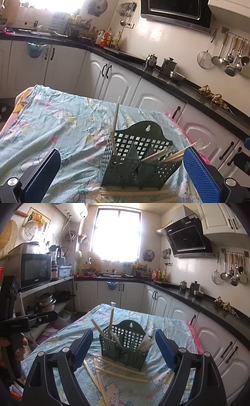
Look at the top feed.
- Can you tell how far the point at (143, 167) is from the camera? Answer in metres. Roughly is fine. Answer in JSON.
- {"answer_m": 0.31}
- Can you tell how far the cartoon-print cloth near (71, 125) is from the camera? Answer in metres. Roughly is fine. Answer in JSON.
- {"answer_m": 0.48}
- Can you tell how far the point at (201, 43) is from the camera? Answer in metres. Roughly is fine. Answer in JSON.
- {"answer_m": 1.24}
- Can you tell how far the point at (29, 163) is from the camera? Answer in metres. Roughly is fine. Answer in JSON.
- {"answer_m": 0.28}
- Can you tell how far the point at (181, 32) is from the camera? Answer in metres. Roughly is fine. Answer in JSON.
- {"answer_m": 1.39}
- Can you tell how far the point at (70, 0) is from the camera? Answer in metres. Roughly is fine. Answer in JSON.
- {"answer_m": 1.62}
